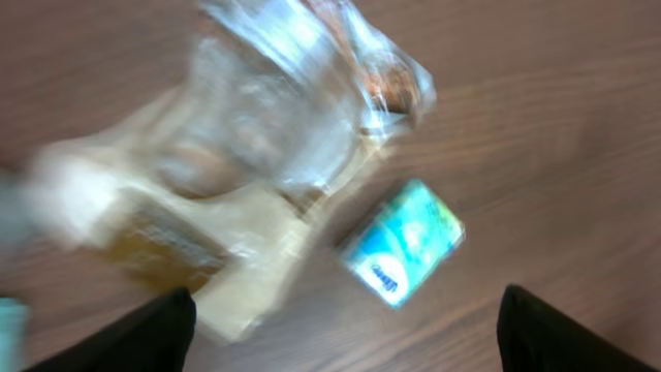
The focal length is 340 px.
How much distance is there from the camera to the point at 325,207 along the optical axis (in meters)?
0.231

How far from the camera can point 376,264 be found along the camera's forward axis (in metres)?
0.215

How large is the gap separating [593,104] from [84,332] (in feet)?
1.316

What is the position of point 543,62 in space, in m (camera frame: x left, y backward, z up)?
(-0.161, -0.253, 0.095)

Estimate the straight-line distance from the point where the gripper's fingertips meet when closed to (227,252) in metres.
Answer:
0.112

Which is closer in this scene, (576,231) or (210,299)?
(210,299)

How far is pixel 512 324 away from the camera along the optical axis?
74 millimetres

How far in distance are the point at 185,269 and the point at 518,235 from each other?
245 millimetres

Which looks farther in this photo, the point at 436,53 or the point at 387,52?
the point at 436,53

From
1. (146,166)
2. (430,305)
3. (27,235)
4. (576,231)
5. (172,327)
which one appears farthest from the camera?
(576,231)

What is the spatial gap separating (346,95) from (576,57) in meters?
0.195

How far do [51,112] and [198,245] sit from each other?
0.116m

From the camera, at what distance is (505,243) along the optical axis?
263 millimetres

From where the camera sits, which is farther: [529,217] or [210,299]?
[529,217]

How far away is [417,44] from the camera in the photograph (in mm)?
231

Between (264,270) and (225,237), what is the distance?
0.034m

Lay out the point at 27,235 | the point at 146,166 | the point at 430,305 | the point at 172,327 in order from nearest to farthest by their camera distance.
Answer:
1. the point at 172,327
2. the point at 146,166
3. the point at 27,235
4. the point at 430,305

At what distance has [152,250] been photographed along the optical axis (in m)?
0.193

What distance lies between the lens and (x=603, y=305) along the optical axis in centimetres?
28.9

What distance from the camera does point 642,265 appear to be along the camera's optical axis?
0.294m

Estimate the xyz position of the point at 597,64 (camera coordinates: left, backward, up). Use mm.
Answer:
(-210, -263, 97)

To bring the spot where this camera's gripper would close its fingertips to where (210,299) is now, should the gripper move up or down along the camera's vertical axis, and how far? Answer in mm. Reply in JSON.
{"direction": "down", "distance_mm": 37}

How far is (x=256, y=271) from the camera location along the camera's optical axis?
8.00 inches

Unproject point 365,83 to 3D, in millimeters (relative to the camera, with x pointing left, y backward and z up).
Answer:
(-20, -207, 64)

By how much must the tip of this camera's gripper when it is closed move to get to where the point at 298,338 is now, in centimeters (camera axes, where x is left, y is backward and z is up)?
(2.3, -14.2, -7.4)

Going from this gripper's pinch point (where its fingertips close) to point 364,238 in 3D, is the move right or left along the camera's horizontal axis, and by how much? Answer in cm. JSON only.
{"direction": "right", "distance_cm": 2.2}

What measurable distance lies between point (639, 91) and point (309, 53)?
281 mm
